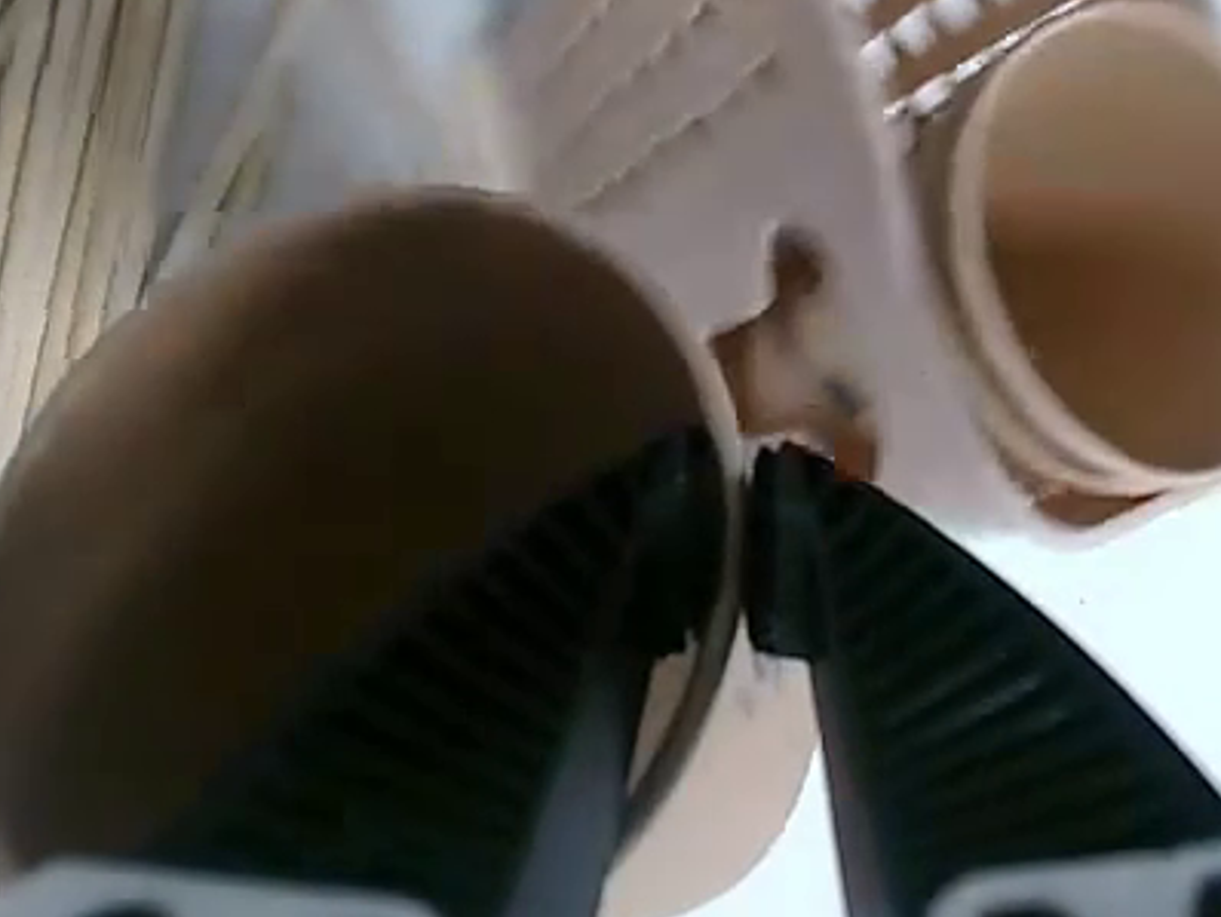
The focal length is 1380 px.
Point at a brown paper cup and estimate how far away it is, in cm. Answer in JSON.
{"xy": [1124, 219], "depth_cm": 25.0}
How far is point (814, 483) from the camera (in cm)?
13.6
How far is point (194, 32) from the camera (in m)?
0.305
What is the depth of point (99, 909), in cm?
7.7
